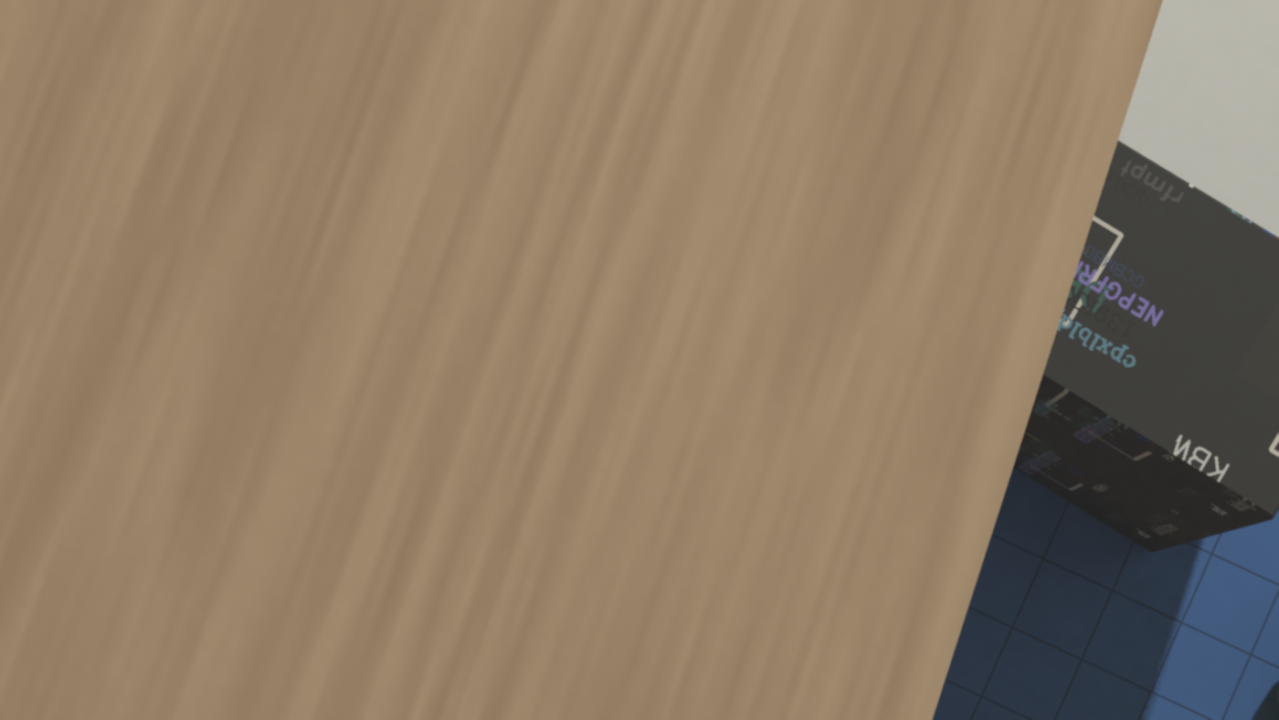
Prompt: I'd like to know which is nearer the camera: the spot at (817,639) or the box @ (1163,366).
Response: spot at (817,639)

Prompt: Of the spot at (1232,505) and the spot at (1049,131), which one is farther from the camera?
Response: spot at (1232,505)

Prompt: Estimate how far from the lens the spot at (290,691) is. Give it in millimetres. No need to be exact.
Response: 325

